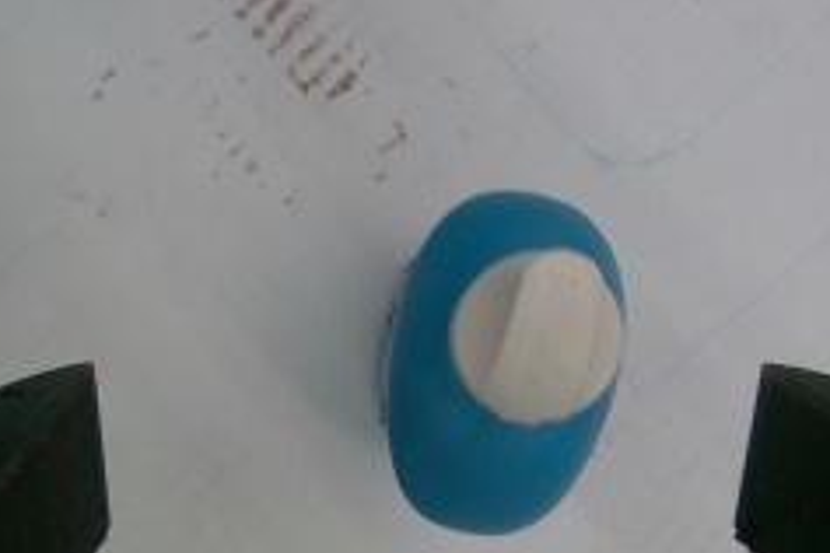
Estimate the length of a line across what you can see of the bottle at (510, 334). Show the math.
Real size ~ 8.1 cm
Opposite edges: (447, 523), (555, 201)
Size in the image = sqrt((555 - 447)**2 + (523 - 201)**2) = 340 px
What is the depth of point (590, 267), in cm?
13.9
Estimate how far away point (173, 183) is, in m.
0.34
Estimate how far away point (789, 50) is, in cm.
33.3
